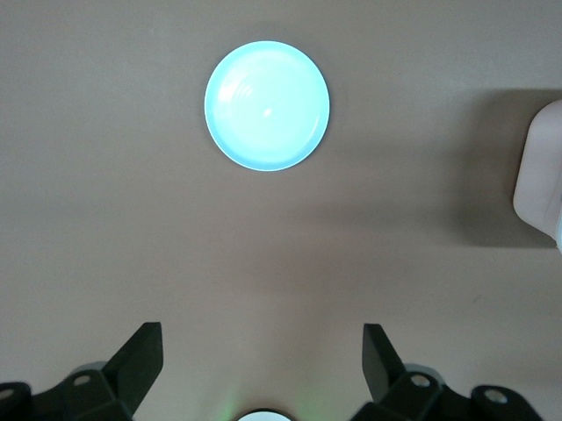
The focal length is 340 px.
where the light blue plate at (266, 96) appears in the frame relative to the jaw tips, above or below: above
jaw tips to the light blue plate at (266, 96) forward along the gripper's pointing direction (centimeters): 36
